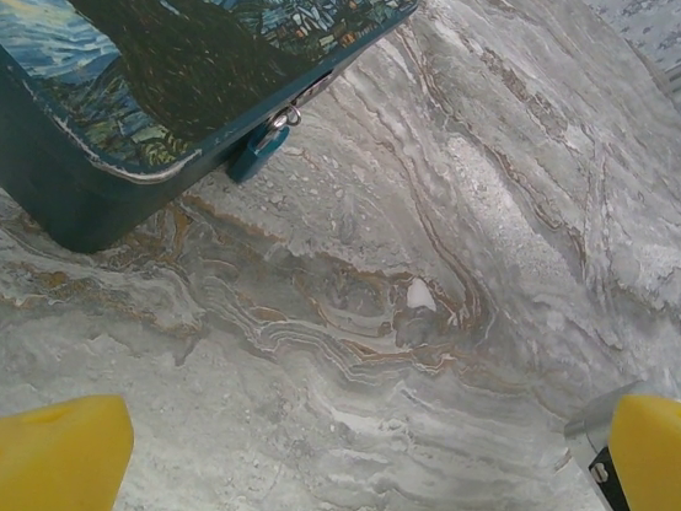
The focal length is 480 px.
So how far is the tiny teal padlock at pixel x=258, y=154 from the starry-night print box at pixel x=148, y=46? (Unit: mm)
76 mm
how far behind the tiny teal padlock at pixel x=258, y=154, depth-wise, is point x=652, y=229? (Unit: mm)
294 mm
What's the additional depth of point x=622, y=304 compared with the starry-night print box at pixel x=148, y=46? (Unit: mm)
279 mm
